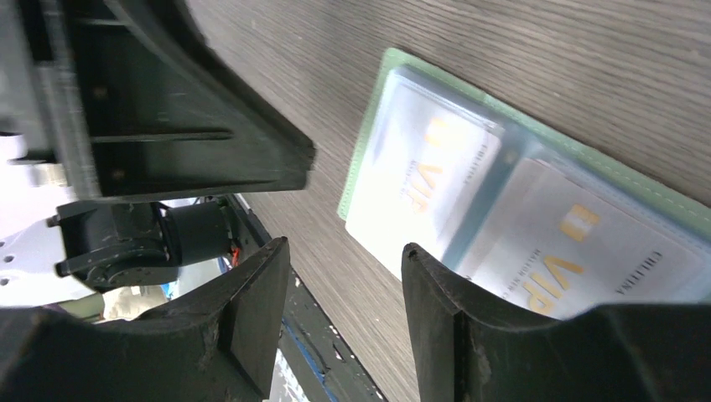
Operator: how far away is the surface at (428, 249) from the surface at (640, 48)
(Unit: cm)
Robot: Somewhere around 10.5 cm.
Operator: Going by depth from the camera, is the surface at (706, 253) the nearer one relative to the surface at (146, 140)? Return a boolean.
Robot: true
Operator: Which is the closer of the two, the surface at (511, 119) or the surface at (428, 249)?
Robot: Looks like the surface at (511, 119).
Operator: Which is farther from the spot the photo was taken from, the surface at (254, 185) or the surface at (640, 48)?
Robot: The surface at (254, 185), I'd say.
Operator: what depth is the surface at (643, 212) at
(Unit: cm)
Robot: It's about 11.2 cm away.
